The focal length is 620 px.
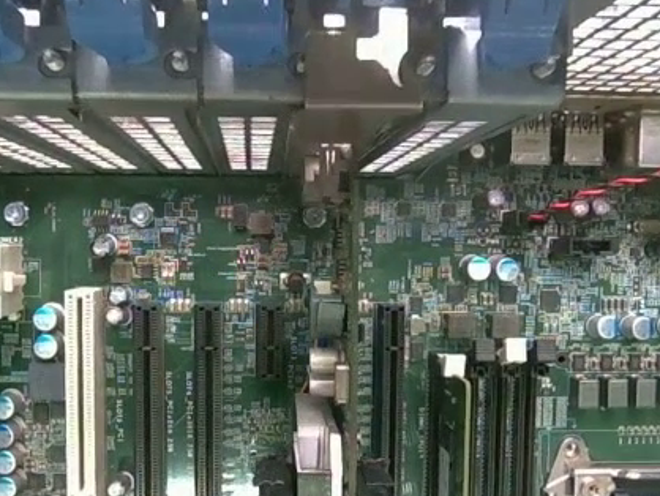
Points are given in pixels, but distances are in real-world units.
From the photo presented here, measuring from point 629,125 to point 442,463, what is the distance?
12.4 cm

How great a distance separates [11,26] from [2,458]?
0.157 m

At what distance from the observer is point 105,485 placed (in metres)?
0.200

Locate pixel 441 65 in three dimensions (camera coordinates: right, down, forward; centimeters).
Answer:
(1.9, -3.1, 10.8)

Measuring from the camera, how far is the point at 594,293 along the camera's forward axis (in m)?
0.225

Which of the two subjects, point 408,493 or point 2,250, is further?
point 408,493

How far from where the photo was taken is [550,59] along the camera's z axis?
106 mm

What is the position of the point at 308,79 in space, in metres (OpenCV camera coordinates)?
(-0.004, -0.028, 0.106)

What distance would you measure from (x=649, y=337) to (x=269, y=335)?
13.5cm

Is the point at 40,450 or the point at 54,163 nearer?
the point at 54,163

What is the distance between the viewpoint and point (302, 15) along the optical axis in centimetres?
10.4

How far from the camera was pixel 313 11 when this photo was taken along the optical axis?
10.3 cm

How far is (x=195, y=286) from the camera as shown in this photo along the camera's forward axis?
208mm

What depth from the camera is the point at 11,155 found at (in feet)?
0.529

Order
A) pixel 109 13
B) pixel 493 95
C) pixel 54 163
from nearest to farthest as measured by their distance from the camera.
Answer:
pixel 109 13
pixel 493 95
pixel 54 163

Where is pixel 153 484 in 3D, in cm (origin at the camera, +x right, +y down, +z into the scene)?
(-6.0, 8.1, 20.4)

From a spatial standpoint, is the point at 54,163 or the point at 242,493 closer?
the point at 54,163

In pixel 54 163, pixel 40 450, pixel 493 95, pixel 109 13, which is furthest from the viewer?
pixel 40 450

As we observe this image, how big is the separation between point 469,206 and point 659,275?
7.3 cm

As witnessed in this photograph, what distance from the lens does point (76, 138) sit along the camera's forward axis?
0.137 m

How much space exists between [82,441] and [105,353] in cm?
2.9

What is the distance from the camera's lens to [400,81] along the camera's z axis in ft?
0.355

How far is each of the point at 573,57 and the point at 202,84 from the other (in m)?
0.095
